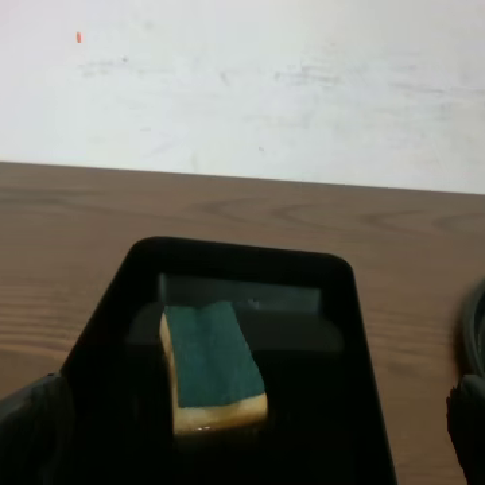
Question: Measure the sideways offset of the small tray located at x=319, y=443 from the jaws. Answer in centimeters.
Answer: 3.5 cm to the right

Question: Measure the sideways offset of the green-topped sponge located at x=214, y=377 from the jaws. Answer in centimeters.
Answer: 2.9 cm to the left

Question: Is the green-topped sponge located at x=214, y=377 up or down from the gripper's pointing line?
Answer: down

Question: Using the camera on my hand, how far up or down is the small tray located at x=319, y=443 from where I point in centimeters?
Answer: 15.6 cm down

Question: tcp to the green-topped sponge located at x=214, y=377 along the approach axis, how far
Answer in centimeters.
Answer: 13.3 cm

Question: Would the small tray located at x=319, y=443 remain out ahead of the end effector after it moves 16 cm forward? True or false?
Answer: false

